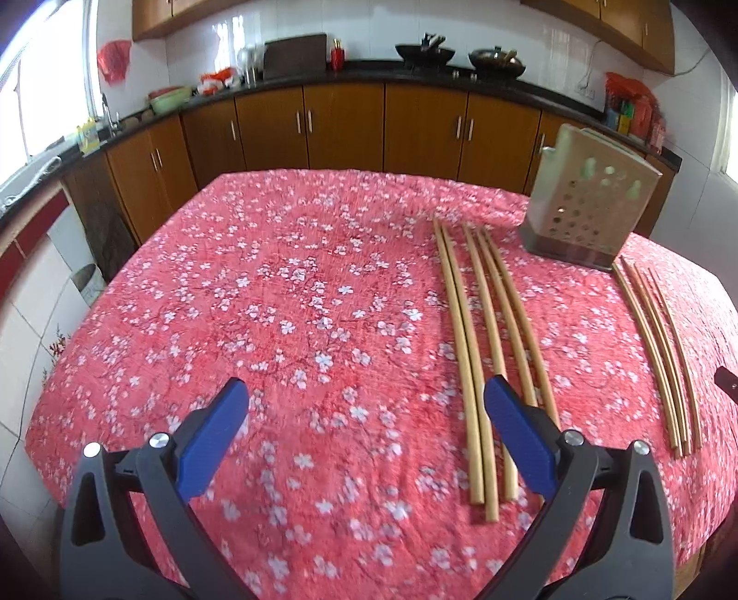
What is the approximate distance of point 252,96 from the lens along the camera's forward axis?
1041 millimetres

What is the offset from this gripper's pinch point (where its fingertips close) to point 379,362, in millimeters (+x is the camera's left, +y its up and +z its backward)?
(-8, -4, -47)

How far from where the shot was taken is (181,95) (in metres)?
1.215

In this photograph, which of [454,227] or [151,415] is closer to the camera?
[151,415]

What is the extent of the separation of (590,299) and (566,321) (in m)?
0.057

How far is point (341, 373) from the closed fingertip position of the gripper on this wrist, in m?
0.046

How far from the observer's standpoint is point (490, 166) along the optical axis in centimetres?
120.3

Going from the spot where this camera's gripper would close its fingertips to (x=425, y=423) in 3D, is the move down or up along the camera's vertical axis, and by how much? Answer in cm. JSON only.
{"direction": "down", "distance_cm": 3.5}

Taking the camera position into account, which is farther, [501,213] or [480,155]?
[480,155]

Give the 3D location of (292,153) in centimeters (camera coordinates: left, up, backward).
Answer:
(38.3, 75.6, -127.1)

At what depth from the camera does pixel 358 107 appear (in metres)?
1.080

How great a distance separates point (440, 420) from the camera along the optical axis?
0.493ft

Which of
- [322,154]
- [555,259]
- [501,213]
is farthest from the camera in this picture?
[322,154]

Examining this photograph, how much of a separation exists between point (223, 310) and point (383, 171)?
130.5 cm

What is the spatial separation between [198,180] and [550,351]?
6.127ft

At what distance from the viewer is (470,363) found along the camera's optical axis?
174mm

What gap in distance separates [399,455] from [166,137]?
1711mm

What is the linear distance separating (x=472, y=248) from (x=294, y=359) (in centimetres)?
18.8

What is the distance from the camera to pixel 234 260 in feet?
0.816

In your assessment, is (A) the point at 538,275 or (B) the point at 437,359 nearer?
(B) the point at 437,359

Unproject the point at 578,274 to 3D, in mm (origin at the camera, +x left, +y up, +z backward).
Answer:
(-228, 29, -245)

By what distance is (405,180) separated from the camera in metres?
0.369

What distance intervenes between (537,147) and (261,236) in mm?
1420

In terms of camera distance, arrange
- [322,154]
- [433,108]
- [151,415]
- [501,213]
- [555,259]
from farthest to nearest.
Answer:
[322,154] > [433,108] > [501,213] > [555,259] > [151,415]

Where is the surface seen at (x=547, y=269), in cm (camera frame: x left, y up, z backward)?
(-18.2, 3.2, -24.6)

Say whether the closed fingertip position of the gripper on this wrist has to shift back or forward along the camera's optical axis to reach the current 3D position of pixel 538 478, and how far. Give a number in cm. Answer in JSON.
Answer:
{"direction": "back", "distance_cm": 7.0}

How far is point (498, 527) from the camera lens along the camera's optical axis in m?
0.102
